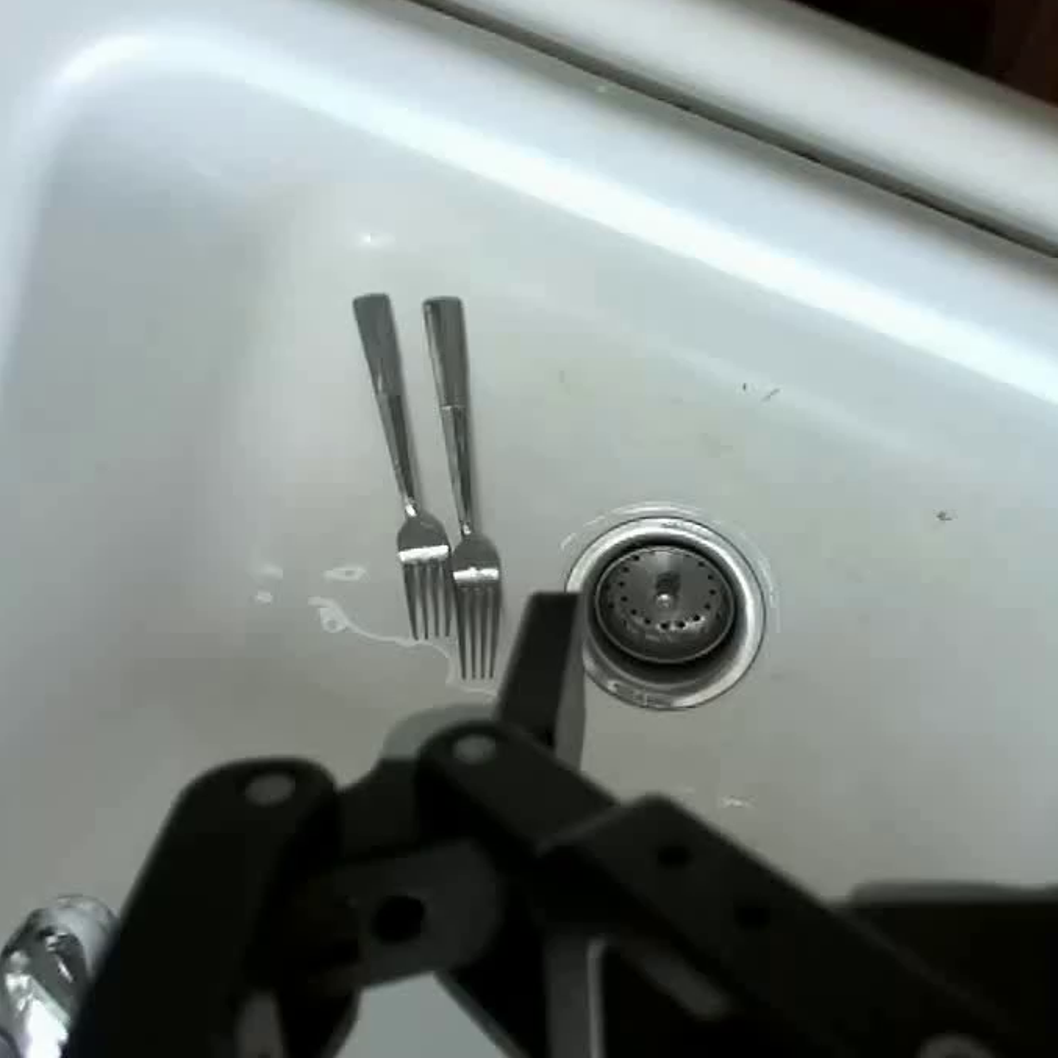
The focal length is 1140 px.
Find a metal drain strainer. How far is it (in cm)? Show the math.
Pixel: (666, 591)
Endpoints: (665, 544), (665, 664)
Size in the image = 664 - 544 = 120 px
Real size ≈ 7.2 cm
Distance = focal length · real size / size in the image = 1140 · 7.2 / 120 = 68.4 cm
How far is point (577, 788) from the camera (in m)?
0.108
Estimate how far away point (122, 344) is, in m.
0.507
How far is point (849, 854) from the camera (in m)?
0.672
